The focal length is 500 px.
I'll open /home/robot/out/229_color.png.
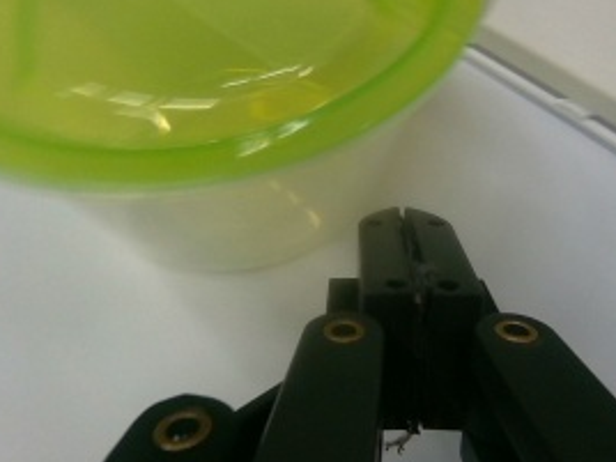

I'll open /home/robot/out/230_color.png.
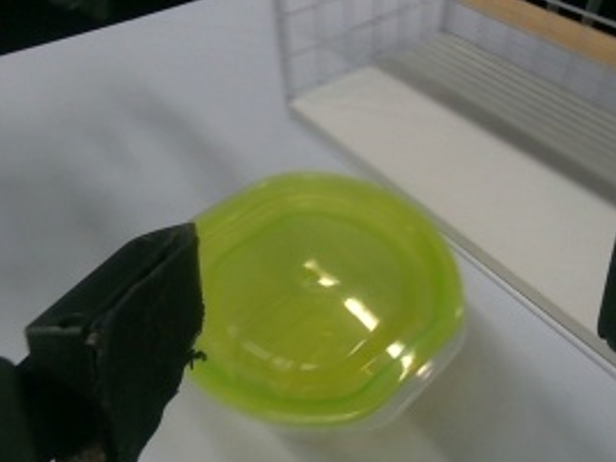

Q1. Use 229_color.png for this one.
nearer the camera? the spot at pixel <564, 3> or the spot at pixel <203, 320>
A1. The spot at pixel <203, 320>, by the look of it.

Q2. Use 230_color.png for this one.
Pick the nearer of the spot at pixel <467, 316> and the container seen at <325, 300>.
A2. Pretty sure it's the container seen at <325, 300>.

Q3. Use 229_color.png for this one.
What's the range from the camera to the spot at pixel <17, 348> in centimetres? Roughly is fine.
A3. It's 13 cm away.

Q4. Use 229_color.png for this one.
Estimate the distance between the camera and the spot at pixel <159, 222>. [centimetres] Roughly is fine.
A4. Approximately 13 cm.

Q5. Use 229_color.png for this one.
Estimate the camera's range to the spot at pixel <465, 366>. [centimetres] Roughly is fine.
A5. Looks like 8 cm.

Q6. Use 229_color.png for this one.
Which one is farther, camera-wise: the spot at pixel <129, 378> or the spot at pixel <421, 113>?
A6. That's the spot at pixel <421, 113>.

